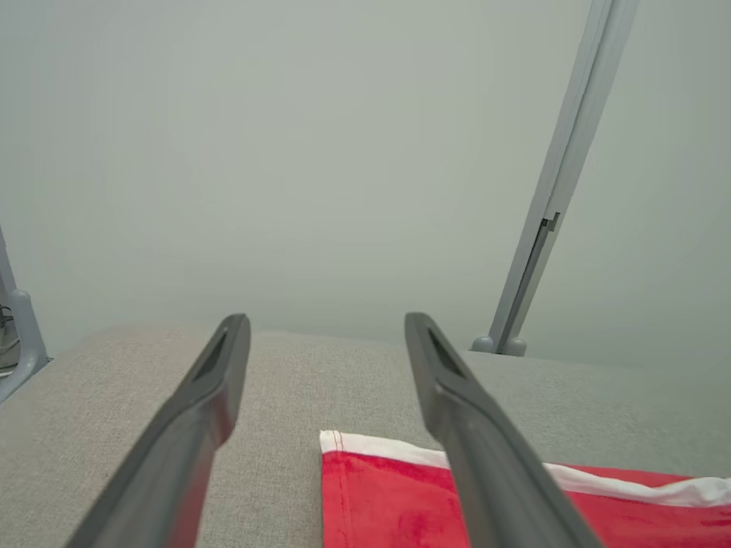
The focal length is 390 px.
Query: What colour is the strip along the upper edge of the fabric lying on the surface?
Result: The strip along the upper edge of the fabric is white.
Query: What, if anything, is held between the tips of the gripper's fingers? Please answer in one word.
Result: Nothing
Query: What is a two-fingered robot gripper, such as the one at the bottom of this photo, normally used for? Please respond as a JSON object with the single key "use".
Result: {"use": "grasping and moving objects"}
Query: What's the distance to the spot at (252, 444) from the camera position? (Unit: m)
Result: 0.312 m.
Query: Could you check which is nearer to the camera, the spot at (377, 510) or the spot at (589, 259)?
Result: The spot at (377, 510).
